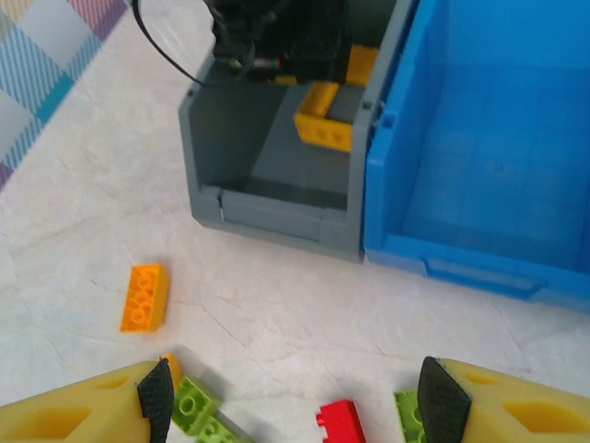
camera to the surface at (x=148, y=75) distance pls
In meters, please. Roughly 0.533m
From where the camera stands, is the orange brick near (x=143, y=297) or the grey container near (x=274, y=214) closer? The grey container
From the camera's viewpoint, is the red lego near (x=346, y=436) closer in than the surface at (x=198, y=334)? Yes
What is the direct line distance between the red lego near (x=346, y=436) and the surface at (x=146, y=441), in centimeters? Roughly 21.0cm
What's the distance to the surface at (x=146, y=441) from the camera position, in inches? Roughly 3.0in
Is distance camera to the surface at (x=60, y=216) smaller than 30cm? No
